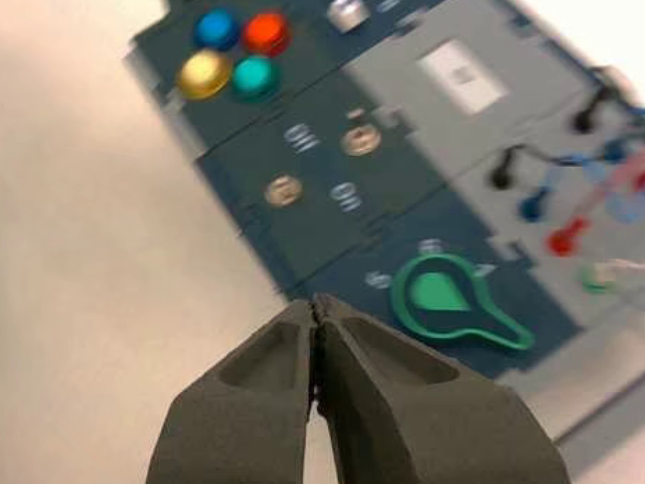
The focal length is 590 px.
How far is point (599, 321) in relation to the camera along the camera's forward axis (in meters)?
0.295

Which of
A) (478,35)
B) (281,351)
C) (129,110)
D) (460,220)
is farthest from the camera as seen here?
(129,110)

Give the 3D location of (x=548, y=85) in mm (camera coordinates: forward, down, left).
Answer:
(342, -90, -128)

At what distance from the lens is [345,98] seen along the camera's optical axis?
0.351 meters

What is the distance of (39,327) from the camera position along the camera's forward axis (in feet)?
1.328

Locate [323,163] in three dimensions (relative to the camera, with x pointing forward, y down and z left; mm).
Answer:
(338, -45, 0)

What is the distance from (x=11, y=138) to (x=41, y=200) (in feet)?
0.231

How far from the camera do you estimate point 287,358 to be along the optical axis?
101mm

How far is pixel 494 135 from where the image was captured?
0.335m

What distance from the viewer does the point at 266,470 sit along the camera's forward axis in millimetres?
72

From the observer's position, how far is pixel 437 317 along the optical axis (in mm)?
281

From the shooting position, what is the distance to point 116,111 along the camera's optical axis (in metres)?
0.461

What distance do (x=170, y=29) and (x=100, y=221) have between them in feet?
0.488

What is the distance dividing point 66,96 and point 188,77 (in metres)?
0.175

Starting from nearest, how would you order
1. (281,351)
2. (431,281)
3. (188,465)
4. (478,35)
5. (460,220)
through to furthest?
(188,465)
(281,351)
(431,281)
(460,220)
(478,35)

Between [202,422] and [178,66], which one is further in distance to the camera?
[178,66]

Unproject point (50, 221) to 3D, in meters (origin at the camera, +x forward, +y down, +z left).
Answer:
(0.432, -0.015, 0.205)

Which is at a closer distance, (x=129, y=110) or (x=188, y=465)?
(x=188, y=465)

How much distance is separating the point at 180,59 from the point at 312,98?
0.094 m

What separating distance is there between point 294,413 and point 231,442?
0.011 meters

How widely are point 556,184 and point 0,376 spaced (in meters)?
0.375

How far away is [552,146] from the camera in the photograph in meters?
0.329
